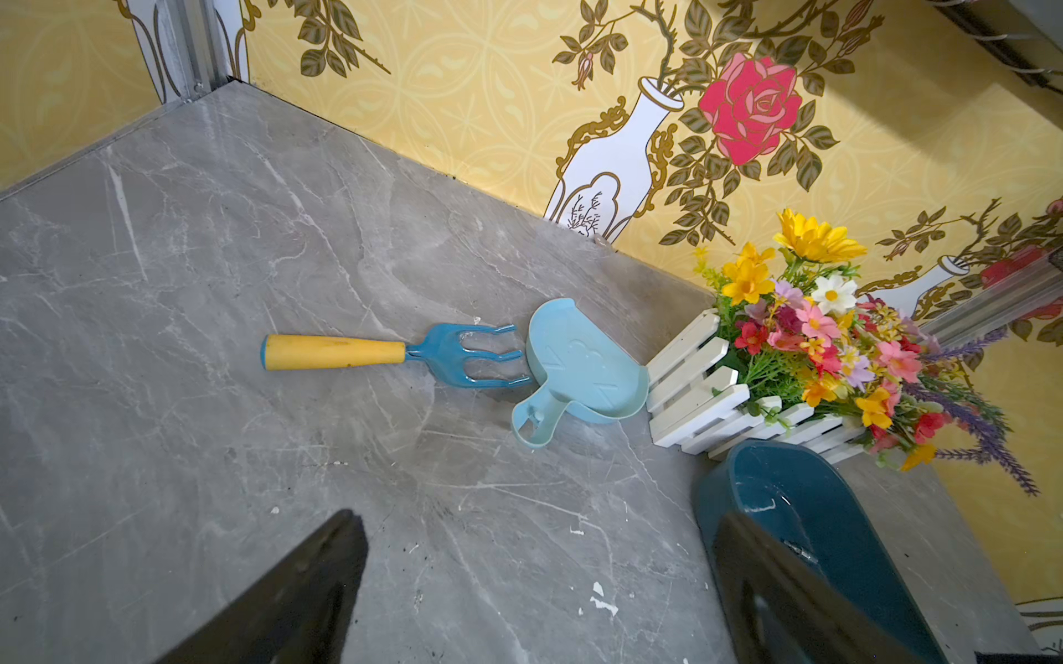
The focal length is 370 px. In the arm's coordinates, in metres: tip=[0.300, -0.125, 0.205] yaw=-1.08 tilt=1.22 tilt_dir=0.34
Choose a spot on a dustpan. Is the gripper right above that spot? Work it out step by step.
Dustpan: at (592, 381)
Going straight down, the gripper lands at: (414, 615)
Error right in the image ≈ 0.149 m
Error up in the image ≈ 0.197 m
Image right, in the arm's axes = (cos(yaw), sin(yaw)) = (cos(-1.08), sin(-1.08)) = (0.471, -0.882)
Image up, in the arm's axes = (-sin(yaw), cos(yaw)) = (0.882, 0.471)
Move = error right × image right + error up × image up = 0.149 × (0.471, -0.882) + 0.197 × (0.882, 0.471) = (0.244, -0.039) m
Target = tip + move = (0.300, -0.125) + (0.244, -0.039) = (0.544, -0.164) m
Length of the move = √(0.244² + (-0.039)²) = 0.247 m
Lined up (within 0.02 m)? 0.247 ≥ 0.02, so no
